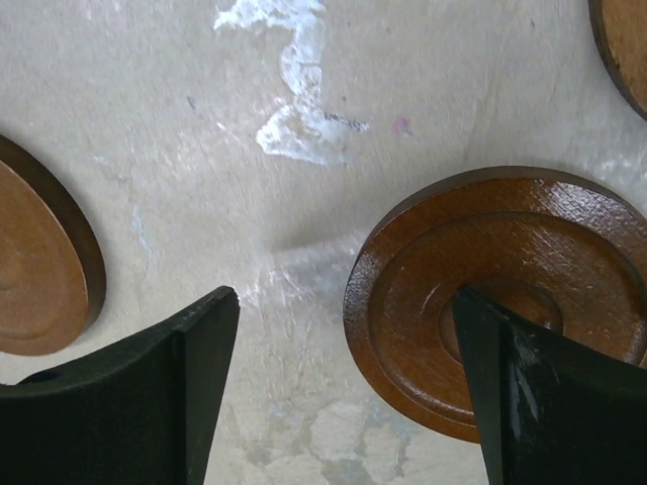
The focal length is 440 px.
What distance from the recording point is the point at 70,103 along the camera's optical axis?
16.0 centimetres

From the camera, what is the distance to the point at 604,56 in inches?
4.25

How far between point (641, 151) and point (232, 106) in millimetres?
124

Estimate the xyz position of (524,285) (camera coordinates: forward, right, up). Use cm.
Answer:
(13.6, 6.4, -1.4)

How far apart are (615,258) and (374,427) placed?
0.403 ft

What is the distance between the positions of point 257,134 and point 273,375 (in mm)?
106

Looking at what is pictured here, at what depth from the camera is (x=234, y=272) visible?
175 mm

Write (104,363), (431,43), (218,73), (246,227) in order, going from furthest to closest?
(246,227)
(218,73)
(431,43)
(104,363)

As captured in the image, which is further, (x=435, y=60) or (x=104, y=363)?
(x=435, y=60)

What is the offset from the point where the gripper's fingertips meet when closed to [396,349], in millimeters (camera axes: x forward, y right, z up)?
(10, 19, -21)

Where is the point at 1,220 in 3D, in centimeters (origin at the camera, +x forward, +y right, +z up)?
(18.4, -13.0, 0.9)

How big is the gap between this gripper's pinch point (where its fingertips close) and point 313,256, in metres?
0.021

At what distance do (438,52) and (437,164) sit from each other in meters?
0.032

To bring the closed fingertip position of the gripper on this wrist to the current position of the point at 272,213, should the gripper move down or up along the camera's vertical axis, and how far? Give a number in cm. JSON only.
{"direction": "up", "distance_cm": 2.8}

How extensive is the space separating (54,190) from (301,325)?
0.358ft

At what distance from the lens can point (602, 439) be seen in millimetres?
60

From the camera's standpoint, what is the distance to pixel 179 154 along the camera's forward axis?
15.8 centimetres

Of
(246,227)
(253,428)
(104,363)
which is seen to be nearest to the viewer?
(104,363)

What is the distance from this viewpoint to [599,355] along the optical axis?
83 millimetres

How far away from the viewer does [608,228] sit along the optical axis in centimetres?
11.8

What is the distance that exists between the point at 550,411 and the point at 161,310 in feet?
0.534

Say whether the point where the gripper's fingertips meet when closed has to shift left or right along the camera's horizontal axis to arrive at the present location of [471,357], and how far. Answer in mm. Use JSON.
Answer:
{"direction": "right", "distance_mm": 36}

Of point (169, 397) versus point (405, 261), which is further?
point (405, 261)

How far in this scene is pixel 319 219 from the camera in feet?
0.507

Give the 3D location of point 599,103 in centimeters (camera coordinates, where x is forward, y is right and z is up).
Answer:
(11.6, 7.6, 3.8)

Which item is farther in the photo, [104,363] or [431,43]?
[431,43]

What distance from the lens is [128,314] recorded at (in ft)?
0.660
